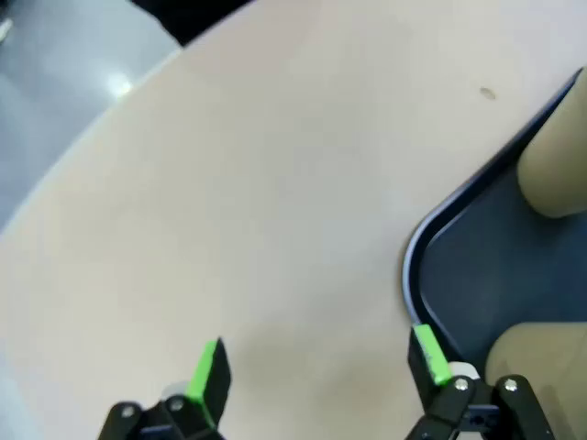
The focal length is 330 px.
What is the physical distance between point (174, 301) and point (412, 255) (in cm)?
19.0

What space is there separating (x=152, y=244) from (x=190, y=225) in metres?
0.040

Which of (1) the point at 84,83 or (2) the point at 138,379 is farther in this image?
(1) the point at 84,83

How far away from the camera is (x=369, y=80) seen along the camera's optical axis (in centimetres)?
26.2

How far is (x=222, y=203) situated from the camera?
10.51 inches

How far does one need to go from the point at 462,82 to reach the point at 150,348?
1.159 ft

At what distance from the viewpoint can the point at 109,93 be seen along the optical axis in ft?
4.308

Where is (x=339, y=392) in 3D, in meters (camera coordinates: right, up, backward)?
(0.034, -0.123, -0.223)

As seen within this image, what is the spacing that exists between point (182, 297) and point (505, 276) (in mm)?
252

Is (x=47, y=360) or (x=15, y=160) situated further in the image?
(x=15, y=160)

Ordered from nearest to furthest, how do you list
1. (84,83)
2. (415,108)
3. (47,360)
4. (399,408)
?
1. (399,408)
2. (415,108)
3. (47,360)
4. (84,83)

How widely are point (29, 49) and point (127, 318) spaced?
2.507 metres

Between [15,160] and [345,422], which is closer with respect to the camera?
[345,422]

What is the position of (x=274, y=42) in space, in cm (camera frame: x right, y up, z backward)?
(-1.8, 17.5, -28.8)

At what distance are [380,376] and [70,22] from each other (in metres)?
2.426

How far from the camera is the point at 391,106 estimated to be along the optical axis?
0.254 meters

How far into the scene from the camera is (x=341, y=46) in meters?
0.273

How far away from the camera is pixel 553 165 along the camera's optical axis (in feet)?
0.549

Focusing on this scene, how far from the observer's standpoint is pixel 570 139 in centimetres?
14.1

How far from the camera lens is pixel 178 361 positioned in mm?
250

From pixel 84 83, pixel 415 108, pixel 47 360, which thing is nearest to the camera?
pixel 415 108

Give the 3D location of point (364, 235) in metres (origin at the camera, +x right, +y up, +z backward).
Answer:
(0.052, -0.007, -0.241)

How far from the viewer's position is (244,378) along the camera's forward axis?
0.238m
